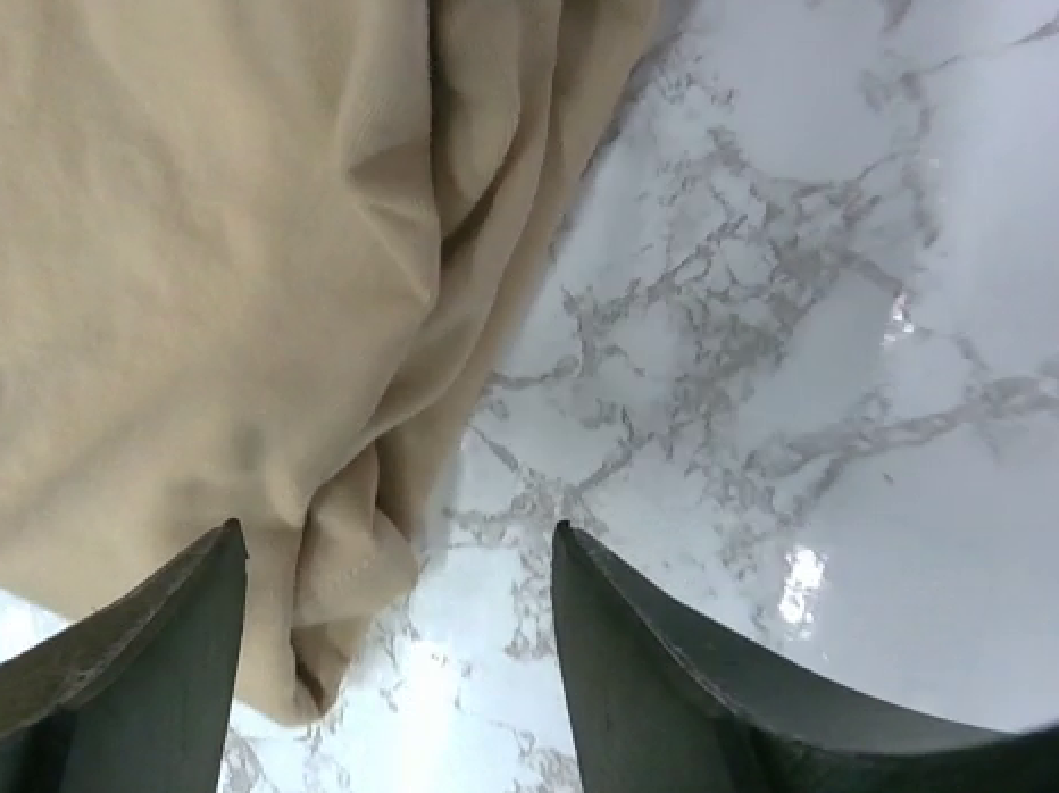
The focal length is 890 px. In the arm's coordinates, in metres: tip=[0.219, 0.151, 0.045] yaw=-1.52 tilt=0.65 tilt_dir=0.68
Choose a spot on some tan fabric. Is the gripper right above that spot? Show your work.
Tan fabric: at (126, 205)
Going straight down, the gripper lands at: (476, 462)
Gap right in the picture: about -0.060 m
Gap up in the picture: about 0.053 m
Picture right, in the arm's axes = (cos(yaw), sin(yaw)) = (cos(-1.52), sin(-1.52)) = (0.051, -0.999)
Picture up, in the arm's axes = (-sin(yaw), cos(yaw)) = (0.999, 0.051)
Move = gap right * picture right + gap up * picture up = -0.060 * (0.051, -0.999) + 0.053 * (0.999, 0.051) = (0.050, 0.063) m
Target = tip + move = (0.219, 0.151) + (0.050, 0.063) = (0.269, 0.214) m
Distance to move = sqrt(0.050^2 + 0.063^2) = 0.080 m
Lined up (within 0.02 m)? 0.080 >= 0.02, so no
